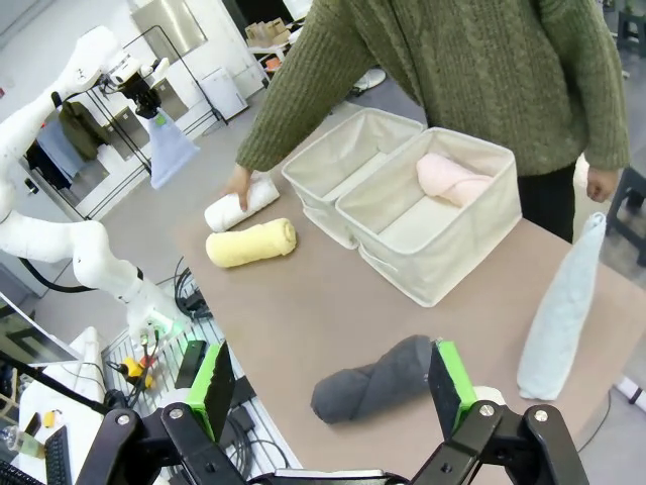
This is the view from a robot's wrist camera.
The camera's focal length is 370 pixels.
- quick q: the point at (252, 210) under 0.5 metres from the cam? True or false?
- False
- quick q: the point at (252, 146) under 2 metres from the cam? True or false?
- True
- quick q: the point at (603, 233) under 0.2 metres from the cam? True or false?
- False
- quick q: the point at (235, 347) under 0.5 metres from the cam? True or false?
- False
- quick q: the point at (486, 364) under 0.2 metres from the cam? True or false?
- False
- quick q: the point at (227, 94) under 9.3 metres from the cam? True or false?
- True
